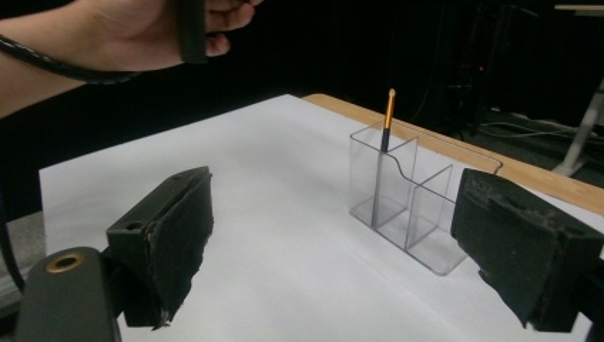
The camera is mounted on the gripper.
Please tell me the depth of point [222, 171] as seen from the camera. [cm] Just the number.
46.5

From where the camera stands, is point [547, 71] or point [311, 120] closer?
point [311, 120]

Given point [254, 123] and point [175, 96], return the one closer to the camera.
point [254, 123]

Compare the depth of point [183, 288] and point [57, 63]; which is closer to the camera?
point [183, 288]

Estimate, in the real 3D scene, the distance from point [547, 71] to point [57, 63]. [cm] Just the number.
218.5

